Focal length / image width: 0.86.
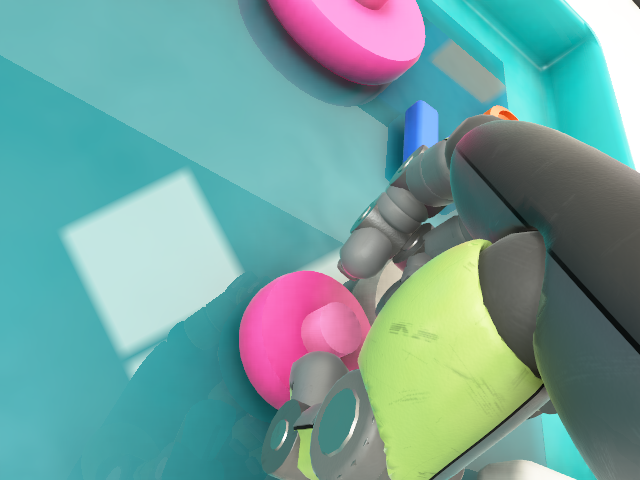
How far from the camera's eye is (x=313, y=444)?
111 millimetres

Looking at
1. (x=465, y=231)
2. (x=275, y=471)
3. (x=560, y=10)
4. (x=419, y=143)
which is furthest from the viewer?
(x=560, y=10)

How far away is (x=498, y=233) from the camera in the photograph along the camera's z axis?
10.0 cm

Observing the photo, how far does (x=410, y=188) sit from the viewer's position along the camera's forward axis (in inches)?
6.62

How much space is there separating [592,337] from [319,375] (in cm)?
8.3

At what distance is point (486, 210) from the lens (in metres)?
0.105

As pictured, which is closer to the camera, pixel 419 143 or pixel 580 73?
pixel 419 143

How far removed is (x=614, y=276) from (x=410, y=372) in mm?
35

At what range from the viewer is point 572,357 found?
0.071m

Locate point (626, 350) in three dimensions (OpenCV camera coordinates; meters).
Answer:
(0.036, 0.013, 0.064)

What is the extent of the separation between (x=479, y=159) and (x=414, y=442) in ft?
0.188

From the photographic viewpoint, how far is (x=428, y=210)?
0.573 ft

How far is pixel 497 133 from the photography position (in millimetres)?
118

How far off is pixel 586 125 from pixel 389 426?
0.383 meters

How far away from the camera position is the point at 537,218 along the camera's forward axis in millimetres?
90

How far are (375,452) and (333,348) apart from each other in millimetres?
71

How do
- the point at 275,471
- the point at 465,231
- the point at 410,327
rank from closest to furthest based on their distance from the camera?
the point at 410,327 < the point at 275,471 < the point at 465,231

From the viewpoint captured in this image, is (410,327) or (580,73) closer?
(410,327)

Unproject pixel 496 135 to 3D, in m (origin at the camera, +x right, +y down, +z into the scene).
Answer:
(0.037, -0.022, 0.117)

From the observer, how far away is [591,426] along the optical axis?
0.222 ft

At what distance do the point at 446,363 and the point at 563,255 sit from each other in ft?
0.080

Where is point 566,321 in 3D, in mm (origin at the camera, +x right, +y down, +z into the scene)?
(33, 11, 73)
